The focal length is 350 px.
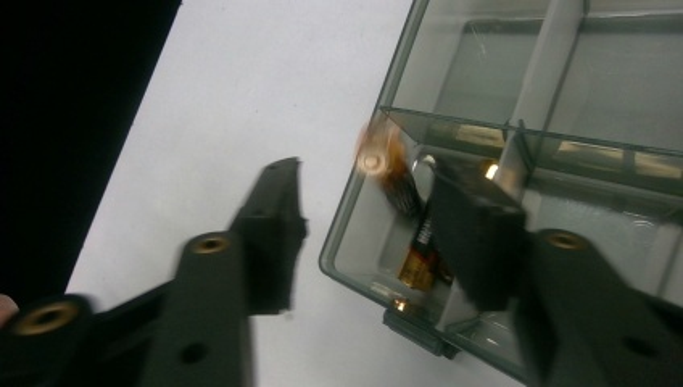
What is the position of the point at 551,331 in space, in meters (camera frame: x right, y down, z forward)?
(0.038, 0.025, 0.062)

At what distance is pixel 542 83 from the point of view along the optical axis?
0.381 ft

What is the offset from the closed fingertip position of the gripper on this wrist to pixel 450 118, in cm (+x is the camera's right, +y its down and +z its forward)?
(2.7, -3.1, 0.4)

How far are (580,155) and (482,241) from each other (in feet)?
0.180

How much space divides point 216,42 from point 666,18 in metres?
0.281

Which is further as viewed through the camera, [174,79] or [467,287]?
[174,79]

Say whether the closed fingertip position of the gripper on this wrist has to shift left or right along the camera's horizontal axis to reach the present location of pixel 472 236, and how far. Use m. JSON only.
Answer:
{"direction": "right", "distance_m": 0.021}

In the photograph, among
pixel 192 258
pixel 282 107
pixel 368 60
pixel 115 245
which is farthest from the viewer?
pixel 115 245

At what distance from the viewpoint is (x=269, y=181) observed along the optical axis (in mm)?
93

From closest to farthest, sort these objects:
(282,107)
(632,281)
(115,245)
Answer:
(632,281), (282,107), (115,245)

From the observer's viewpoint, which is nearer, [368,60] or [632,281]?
[632,281]

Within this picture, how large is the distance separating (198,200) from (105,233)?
0.139 meters

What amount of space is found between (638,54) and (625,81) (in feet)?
0.035

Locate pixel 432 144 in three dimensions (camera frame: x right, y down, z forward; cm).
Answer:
(4.0, -2.2, 15.5)

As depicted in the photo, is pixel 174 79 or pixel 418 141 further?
pixel 174 79

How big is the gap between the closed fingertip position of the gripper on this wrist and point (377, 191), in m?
0.031

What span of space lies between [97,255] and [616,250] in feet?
1.248

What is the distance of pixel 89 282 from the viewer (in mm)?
319

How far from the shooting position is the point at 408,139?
0.156 meters

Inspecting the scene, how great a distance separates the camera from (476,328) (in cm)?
12.5

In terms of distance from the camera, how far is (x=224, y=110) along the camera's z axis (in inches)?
10.24

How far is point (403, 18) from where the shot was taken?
18.8 cm

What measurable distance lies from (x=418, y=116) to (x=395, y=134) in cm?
1.8

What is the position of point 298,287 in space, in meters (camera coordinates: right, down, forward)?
(-0.022, 0.050, 0.186)

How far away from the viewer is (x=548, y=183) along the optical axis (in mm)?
131

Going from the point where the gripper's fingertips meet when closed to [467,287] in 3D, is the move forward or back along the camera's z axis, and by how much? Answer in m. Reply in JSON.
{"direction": "back", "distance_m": 0.029}

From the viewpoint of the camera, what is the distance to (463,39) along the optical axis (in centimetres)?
16.4
